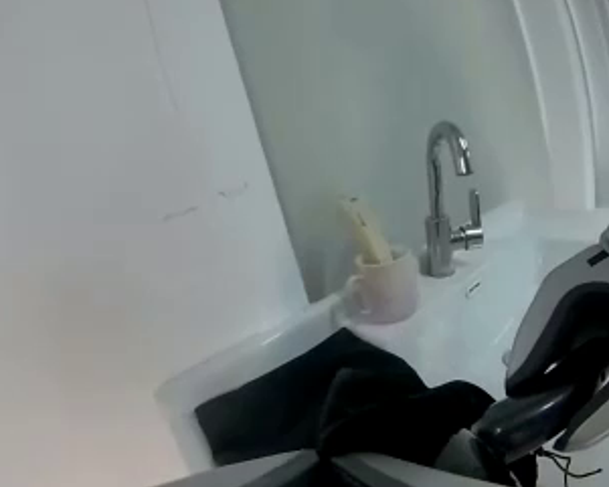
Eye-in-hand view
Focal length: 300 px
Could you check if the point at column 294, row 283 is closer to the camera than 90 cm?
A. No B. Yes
B
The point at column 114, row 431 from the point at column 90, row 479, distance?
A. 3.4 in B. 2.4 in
A
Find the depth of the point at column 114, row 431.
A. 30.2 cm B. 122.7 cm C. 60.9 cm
A
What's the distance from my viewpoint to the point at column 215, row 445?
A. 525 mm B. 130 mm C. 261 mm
C
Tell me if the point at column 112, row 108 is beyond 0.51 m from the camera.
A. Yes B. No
B
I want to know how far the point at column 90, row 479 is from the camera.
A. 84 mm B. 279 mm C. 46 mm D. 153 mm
B
